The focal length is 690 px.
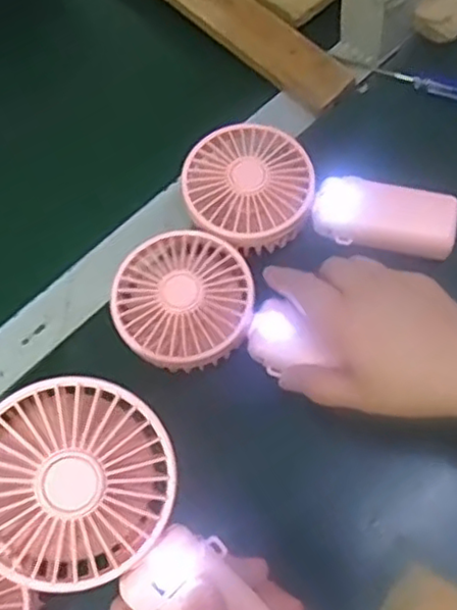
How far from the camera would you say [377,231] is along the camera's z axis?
450 mm

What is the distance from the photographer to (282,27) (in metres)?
0.54

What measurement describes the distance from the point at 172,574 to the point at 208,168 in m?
0.26

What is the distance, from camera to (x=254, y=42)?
538 millimetres

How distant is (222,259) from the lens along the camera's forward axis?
0.46m

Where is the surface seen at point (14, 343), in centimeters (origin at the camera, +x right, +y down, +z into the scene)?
(-14.5, 2.6, 47.7)

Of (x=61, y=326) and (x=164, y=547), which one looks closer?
(x=164, y=547)

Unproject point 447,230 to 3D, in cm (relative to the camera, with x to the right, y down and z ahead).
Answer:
(14.2, -4.9, 44.0)

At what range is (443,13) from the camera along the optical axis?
0.51 m

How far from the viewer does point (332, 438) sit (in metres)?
0.41

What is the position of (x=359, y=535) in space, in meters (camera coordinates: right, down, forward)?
(0.077, 0.135, 0.395)

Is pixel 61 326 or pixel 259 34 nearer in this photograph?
pixel 61 326

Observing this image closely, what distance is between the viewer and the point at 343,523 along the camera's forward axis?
1.303ft

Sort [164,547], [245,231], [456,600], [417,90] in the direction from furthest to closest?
[417,90] > [245,231] > [456,600] > [164,547]

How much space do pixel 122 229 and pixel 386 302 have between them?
0.21m

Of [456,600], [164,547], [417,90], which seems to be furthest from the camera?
[417,90]

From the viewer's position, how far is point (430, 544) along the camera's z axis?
392mm

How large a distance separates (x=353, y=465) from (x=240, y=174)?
200mm

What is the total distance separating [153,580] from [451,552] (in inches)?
7.29

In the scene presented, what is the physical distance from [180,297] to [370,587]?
0.20m

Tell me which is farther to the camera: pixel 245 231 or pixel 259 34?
pixel 259 34

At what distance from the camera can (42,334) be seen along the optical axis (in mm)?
476

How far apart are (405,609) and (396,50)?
0.40m
